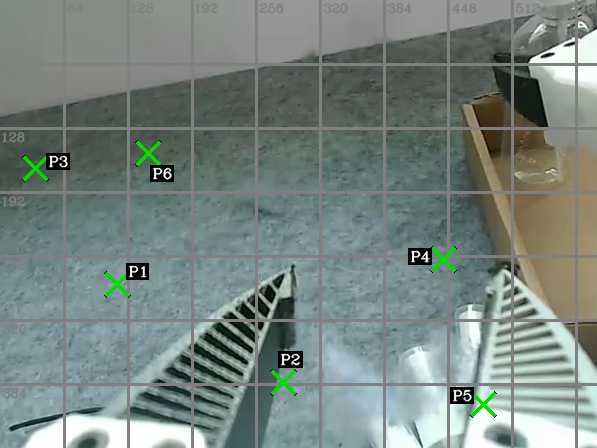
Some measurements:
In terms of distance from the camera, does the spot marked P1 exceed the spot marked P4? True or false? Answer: true
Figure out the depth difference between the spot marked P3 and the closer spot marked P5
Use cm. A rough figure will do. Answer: about 34 centimetres
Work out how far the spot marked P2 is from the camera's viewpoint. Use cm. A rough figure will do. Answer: about 24 centimetres
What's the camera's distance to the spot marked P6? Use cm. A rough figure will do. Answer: about 40 centimetres
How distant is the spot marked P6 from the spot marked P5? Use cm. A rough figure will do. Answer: about 36 centimetres
